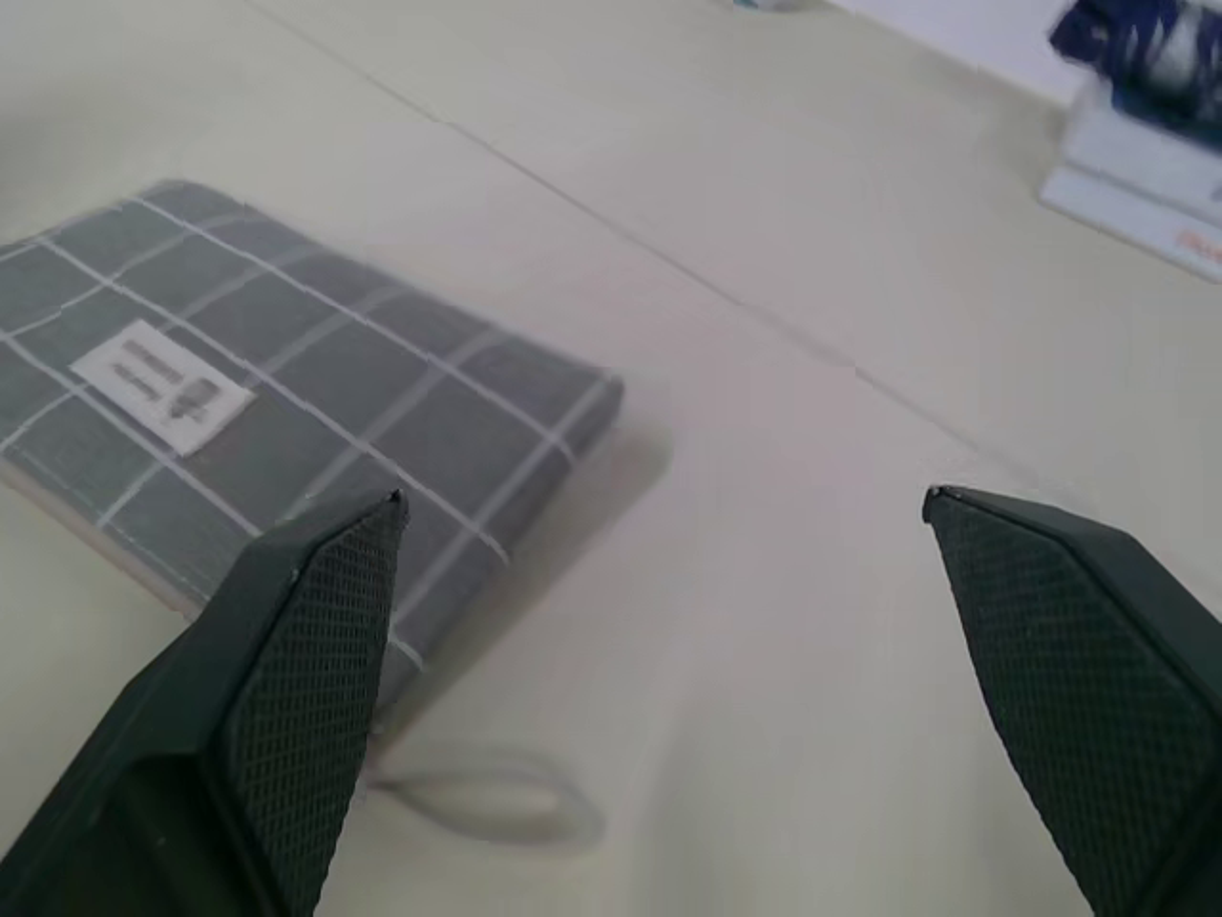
### Please report the distance between the lens and the small white label. (Unit: cm) Round it. Format: JSON
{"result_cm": 22}

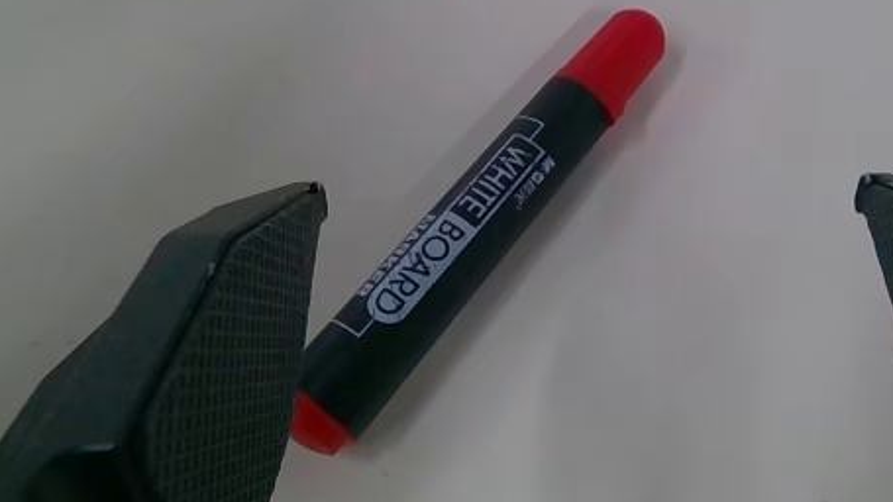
### Please report the distance between the lens and the red marker. (Unit: cm) Round it. Format: JSON
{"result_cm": 15}

